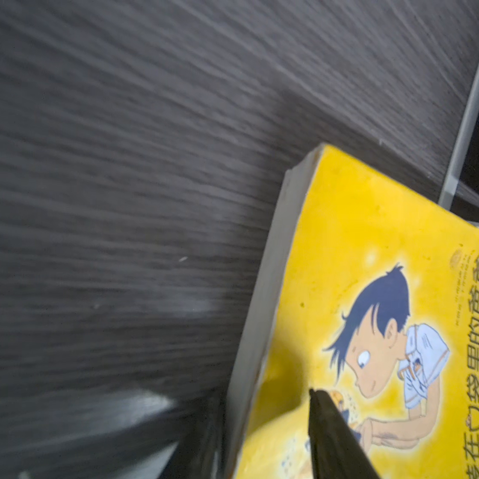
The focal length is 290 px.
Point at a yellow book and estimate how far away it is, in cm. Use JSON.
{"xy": [387, 317], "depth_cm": 11.5}
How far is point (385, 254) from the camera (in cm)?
10.8
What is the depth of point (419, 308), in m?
0.128
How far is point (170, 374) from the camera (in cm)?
8.4
